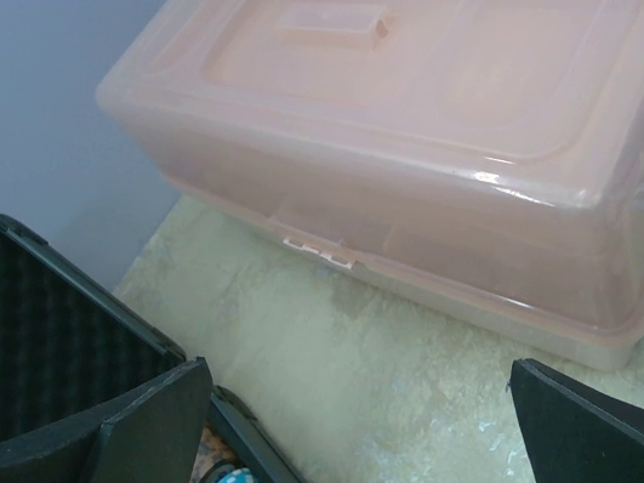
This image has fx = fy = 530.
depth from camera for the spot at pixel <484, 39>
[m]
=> 0.256 m.
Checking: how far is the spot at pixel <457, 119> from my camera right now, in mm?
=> About 238 mm from the camera.
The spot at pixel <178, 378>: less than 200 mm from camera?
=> yes
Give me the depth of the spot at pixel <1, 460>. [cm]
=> Maybe 7.7 cm.
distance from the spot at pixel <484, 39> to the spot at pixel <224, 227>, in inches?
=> Estimated: 16.0 in.
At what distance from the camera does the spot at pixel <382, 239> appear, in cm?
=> Looks like 31.8 cm.
